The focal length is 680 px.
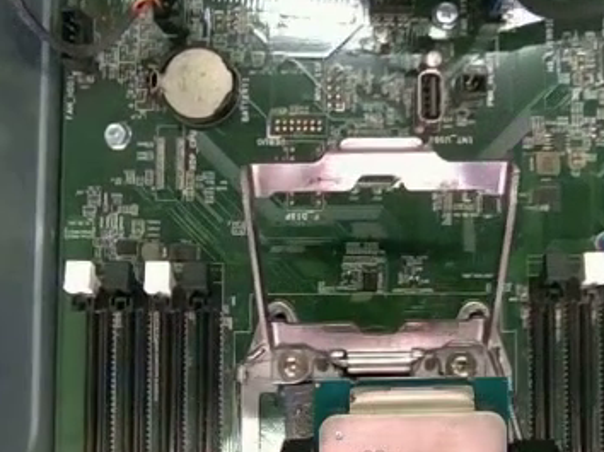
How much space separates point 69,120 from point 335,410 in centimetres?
11.3

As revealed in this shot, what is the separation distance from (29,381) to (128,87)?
0.280 ft

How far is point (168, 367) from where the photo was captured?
195mm

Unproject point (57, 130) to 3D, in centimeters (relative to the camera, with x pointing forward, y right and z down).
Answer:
(20.1, -7.0, -2.8)

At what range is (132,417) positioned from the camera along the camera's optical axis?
0.641ft

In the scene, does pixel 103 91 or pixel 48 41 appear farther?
pixel 103 91

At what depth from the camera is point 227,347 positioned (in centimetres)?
19.5

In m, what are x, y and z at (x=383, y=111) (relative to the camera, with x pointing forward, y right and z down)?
(0.194, 0.024, -0.033)

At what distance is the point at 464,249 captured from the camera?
0.191m

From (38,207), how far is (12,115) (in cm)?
2.7

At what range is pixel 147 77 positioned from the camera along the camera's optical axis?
19.7cm

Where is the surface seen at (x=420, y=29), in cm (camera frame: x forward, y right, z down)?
(19.4, 3.5, -5.7)

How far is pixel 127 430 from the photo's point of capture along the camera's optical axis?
0.195 metres

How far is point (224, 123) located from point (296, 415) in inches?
3.34

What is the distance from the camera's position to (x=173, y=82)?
194 millimetres

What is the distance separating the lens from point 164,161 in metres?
0.199

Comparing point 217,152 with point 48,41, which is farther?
point 217,152

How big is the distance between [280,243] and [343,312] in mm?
27

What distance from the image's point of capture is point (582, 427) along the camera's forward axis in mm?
184

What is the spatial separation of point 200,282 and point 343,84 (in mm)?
69
